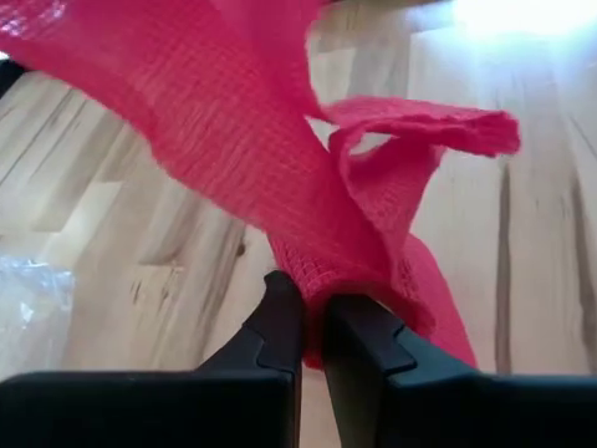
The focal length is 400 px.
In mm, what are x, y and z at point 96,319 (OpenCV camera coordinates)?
(-133, 62, 251)

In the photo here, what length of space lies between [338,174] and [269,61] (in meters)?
0.032

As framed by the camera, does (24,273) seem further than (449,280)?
Yes

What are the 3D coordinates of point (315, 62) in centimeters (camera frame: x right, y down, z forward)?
(1.4, -14.1, 35.4)

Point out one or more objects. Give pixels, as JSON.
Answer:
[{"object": "mesh fabric", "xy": [274, 161]}]

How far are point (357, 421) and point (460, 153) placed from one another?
0.216 meters

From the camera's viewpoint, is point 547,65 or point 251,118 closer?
point 251,118

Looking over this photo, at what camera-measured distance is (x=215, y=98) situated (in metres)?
0.091

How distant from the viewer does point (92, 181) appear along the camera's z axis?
0.343m

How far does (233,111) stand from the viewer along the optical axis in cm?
9.2

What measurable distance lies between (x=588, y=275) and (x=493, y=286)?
0.040 m

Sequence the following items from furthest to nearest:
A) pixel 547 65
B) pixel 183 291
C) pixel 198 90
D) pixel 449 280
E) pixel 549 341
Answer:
pixel 547 65, pixel 183 291, pixel 449 280, pixel 549 341, pixel 198 90

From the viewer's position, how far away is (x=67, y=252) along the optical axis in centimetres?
29.7

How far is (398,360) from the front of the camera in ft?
0.210

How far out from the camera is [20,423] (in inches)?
1.34

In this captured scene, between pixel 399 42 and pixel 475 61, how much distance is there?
6.7 centimetres

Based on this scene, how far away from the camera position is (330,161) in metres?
0.099

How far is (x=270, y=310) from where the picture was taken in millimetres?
82
